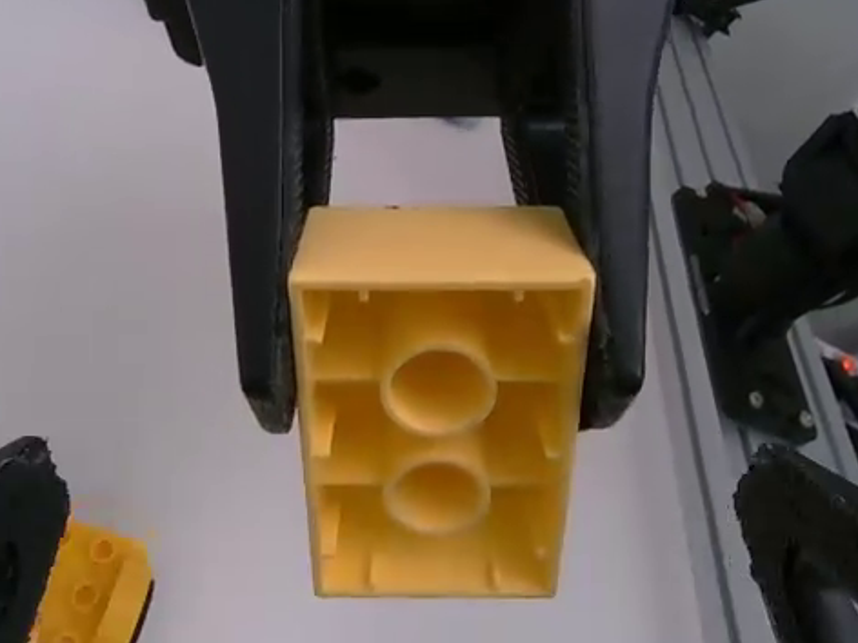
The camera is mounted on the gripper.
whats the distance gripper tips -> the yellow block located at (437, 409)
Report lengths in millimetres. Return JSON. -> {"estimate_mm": 20}
